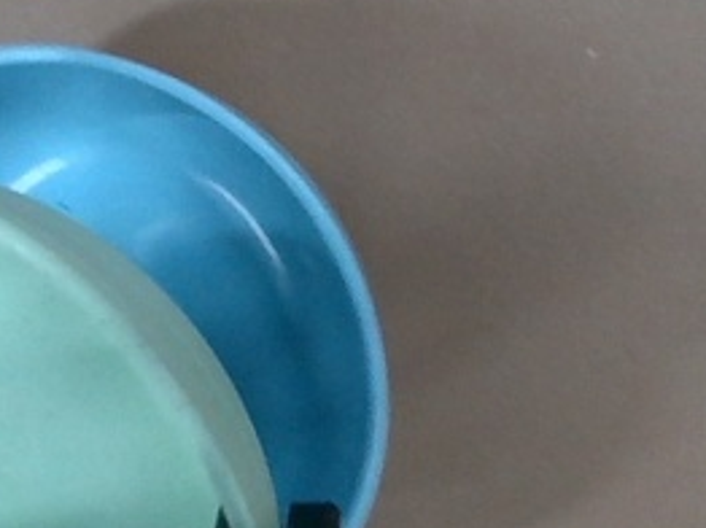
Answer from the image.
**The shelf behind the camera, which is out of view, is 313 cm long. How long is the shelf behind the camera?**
313 cm

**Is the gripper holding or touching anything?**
It's not clear, as only small dark shapes that may be gripper tips show at the bottom edge, next to the pale green object.

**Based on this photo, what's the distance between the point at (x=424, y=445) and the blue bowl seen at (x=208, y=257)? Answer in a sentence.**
As the crow flies, the point at (x=424, y=445) to the blue bowl seen at (x=208, y=257) is 6.9 cm.

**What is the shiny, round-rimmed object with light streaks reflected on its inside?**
A blue bowl or dish

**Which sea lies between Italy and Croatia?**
The Adriatic Sea lies between Italy and Croatia.

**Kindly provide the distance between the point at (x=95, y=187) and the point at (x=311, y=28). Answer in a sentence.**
As the crow flies, the point at (x=95, y=187) to the point at (x=311, y=28) is 6.2 cm.

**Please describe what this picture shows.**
A close view from above shows part of a shiny blue dish with a pale green rounded object over it, on a plain brownish surface, with small dark shapes at the bottom edge.

